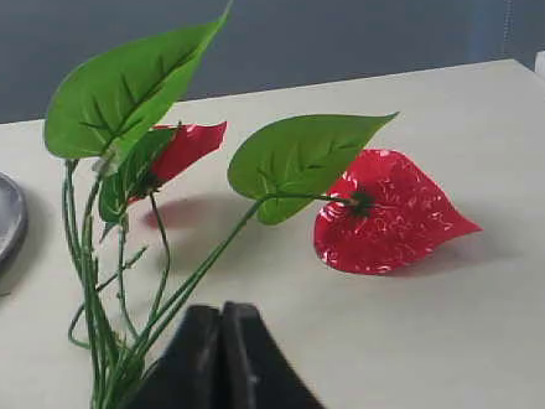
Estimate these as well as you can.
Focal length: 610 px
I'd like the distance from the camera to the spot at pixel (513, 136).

53.7 centimetres

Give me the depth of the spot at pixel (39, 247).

45.5 centimetres

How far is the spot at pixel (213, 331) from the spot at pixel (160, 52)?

21.2 centimetres

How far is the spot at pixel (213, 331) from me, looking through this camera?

10.3 centimetres

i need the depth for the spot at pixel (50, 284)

41.7 centimetres

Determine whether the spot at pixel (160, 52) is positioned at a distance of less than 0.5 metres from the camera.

yes

